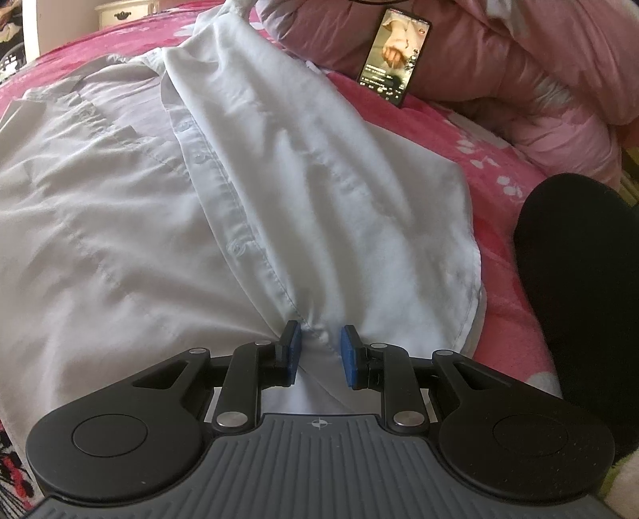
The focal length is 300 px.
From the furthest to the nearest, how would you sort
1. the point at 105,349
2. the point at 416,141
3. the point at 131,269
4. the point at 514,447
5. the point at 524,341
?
the point at 416,141, the point at 524,341, the point at 131,269, the point at 105,349, the point at 514,447

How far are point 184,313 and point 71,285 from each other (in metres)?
0.077

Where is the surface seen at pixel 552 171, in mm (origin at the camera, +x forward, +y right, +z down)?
(367, 375, -159)

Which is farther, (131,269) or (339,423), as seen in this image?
(131,269)

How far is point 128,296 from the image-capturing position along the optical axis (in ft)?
0.451

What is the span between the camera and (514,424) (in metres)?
0.054

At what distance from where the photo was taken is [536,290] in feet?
0.686

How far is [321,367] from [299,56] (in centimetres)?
46.7

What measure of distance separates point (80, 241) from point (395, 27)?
0.448 metres

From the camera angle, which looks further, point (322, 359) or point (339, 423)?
point (322, 359)

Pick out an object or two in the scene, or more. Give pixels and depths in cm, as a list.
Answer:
- red flowered bedspread (495, 255): 23.0 cm
- black-clad leg (579, 287): 17.2 cm
- white button-up shirt (131, 223): 16.0 cm
- phone (395, 55): 34.2 cm
- pink quilt (539, 80): 29.9 cm

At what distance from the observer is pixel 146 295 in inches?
5.55

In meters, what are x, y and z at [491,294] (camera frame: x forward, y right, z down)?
(0.201, 0.127, 0.019)

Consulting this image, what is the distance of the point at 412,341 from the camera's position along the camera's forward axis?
154mm

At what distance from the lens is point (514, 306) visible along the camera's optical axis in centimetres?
19.8

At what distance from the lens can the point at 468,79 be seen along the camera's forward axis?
35.1 cm

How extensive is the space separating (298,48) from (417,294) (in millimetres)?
425

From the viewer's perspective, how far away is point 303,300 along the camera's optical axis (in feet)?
0.519
